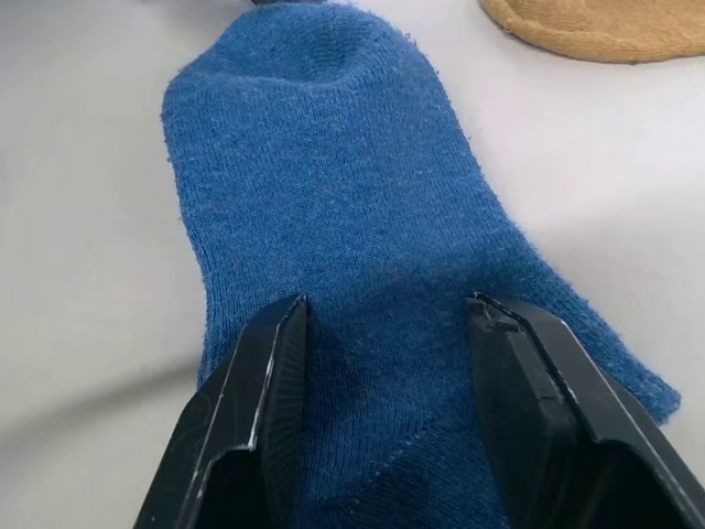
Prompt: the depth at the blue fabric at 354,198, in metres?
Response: 0.104 metres

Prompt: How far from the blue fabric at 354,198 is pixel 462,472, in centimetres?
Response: 6.3 centimetres

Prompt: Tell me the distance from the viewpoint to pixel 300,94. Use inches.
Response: 4.5 inches

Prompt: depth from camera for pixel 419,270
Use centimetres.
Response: 9.6 centimetres

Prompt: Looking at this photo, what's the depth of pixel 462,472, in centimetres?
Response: 8.3 centimetres

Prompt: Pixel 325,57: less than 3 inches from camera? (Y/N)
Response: N

